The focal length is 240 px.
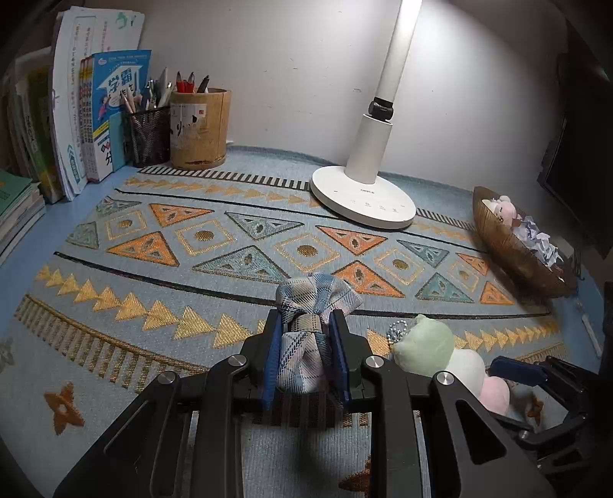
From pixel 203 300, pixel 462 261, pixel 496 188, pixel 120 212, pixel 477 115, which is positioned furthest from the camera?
pixel 496 188

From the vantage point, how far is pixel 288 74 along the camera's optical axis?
0.957 ft

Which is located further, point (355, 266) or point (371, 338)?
point (355, 266)

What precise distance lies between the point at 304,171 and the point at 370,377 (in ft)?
1.12

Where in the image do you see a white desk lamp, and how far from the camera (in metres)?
(364, 199), 0.292 metres

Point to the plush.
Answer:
(440, 352)

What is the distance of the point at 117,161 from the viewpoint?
0.28 m

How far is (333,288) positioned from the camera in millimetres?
134

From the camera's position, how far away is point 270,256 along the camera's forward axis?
206mm

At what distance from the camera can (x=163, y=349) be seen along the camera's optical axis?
0.402 feet

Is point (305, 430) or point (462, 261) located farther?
point (462, 261)

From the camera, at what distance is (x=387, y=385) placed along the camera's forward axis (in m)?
0.06

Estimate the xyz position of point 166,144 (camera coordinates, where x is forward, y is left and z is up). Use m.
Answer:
(0.306, 0.224, 0.182)

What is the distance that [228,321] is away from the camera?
5.92 inches

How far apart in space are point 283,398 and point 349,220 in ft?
0.70

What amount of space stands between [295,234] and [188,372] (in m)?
0.16

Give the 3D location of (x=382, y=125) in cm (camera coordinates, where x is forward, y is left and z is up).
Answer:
(27.3, -10.7, 17.8)

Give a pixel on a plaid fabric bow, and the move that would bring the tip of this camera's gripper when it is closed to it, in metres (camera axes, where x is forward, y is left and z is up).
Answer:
(312, 318), offset (-0.015, -0.005, 0.003)

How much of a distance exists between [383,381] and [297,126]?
38.6 cm

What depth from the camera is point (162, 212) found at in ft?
0.73
